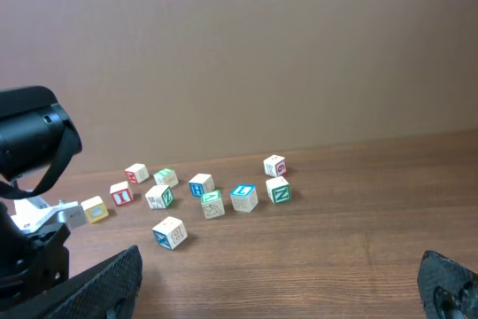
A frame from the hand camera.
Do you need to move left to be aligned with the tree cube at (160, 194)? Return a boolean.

True

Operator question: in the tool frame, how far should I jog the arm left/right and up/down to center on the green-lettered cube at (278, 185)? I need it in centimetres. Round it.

It's 1 cm to the left and 15 cm down.

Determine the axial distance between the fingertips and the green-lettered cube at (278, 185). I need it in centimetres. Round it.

Something like 32 cm.

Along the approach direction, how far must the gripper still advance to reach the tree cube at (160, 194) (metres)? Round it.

Estimated 0.34 m.

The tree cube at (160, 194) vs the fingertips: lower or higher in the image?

In the image, the tree cube at (160, 194) appears higher than the fingertips.

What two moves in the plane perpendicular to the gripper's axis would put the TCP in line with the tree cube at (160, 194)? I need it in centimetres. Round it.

The alignment correction needed for the tree cube at (160, 194) in the gripper frame is 20 cm to the left and 18 cm down.

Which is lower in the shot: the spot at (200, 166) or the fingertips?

The fingertips are lower in the shot.

